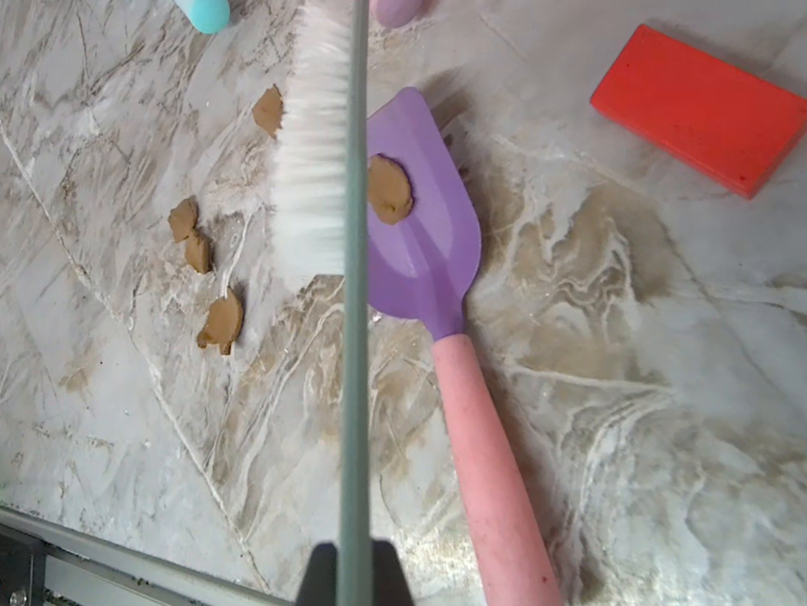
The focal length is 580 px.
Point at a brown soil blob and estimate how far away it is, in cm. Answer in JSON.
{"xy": [385, 178], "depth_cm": 25.9}
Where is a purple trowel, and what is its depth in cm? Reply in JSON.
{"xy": [420, 253], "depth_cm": 25.4}
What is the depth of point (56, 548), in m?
0.434
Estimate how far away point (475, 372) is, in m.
0.227
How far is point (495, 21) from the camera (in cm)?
25.3
